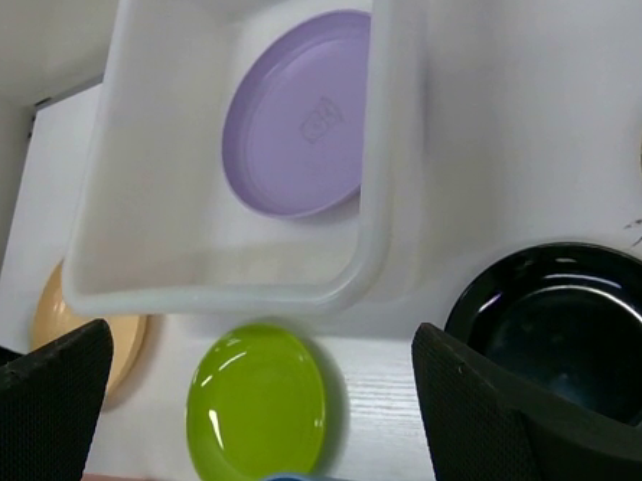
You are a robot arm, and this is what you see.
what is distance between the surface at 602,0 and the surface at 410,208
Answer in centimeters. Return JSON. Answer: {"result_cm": 19.6}
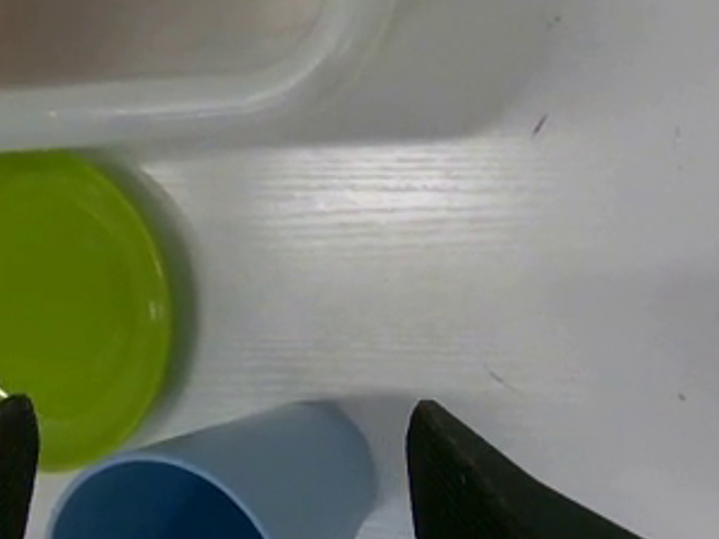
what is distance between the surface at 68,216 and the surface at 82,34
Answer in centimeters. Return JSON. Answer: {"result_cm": 8.1}
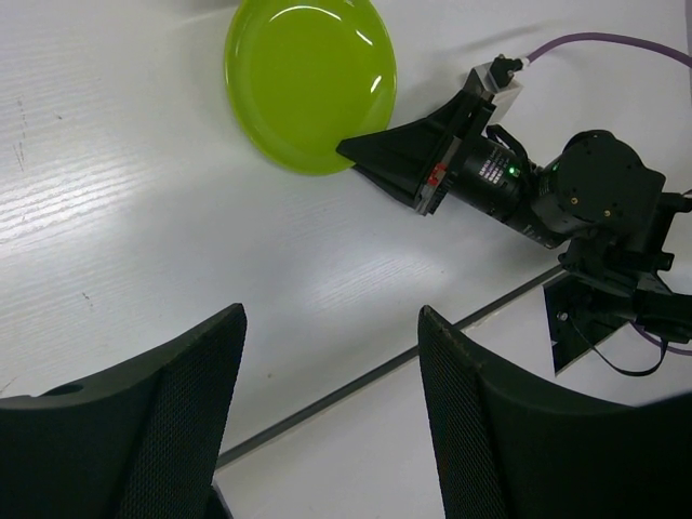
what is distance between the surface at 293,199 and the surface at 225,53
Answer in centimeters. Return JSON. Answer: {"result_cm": 12.1}
